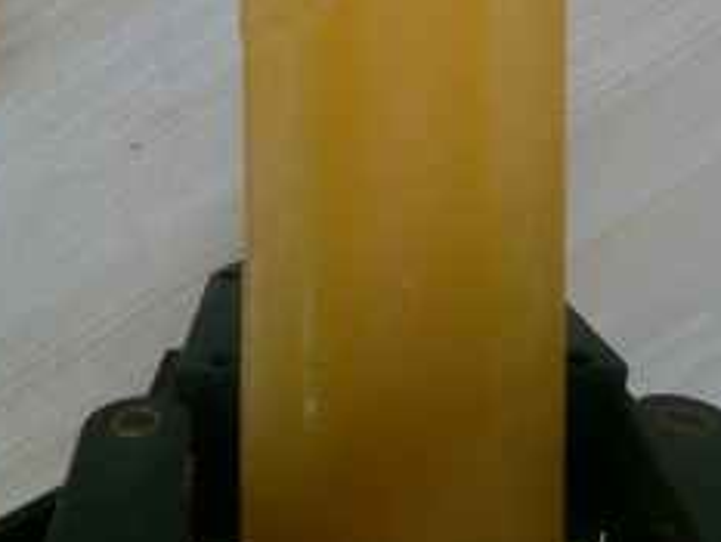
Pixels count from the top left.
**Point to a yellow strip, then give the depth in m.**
column 403, row 264, 0.06 m

